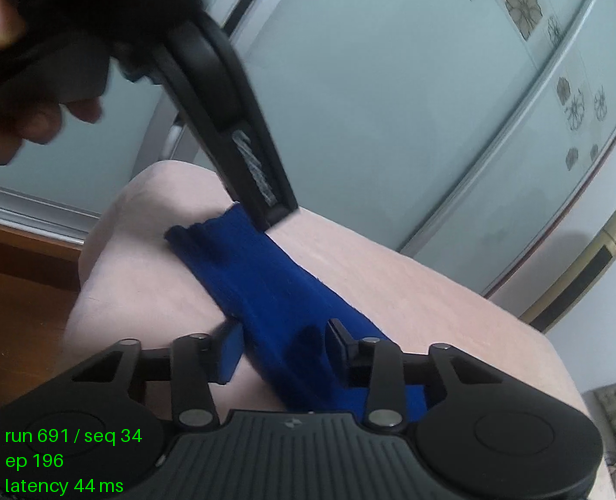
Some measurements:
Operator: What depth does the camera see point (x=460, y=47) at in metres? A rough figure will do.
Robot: 0.56 m
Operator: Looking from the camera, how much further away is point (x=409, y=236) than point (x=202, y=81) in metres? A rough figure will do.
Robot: 0.89 m
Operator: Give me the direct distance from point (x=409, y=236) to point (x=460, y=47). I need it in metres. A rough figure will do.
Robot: 0.59 m
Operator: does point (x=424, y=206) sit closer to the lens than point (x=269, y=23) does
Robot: No
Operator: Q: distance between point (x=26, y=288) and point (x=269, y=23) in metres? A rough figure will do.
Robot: 0.91 m
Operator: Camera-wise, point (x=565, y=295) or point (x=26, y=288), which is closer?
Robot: Point (x=26, y=288)
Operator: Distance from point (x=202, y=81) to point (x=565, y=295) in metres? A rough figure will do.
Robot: 1.41 m
